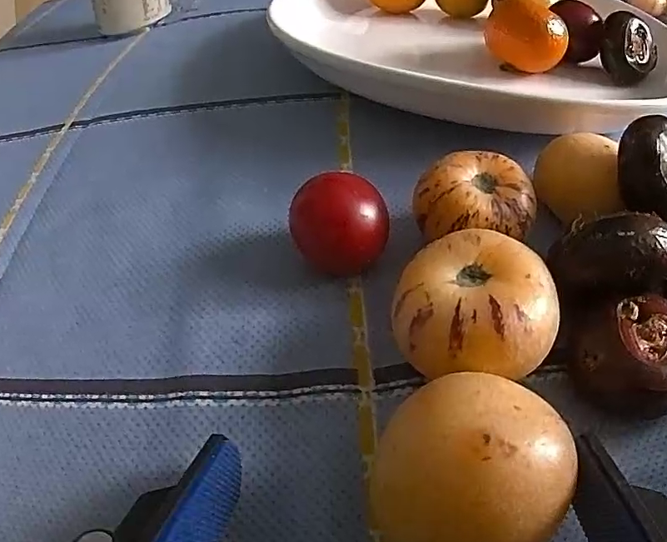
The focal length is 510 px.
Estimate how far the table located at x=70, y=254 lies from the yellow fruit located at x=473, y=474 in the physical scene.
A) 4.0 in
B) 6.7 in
B
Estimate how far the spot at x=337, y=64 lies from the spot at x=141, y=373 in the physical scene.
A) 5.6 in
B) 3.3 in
A
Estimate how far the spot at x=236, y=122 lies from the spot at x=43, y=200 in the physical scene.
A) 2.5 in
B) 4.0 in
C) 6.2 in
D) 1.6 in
B
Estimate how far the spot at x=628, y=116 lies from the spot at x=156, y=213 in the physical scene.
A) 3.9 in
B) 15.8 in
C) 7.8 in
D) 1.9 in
C
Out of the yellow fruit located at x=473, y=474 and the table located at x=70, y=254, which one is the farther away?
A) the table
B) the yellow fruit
A
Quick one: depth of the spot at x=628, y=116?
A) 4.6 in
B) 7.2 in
B
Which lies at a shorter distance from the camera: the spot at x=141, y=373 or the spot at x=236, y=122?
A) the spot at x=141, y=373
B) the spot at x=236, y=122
A
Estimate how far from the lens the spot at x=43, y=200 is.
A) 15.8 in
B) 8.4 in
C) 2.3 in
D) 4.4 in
B
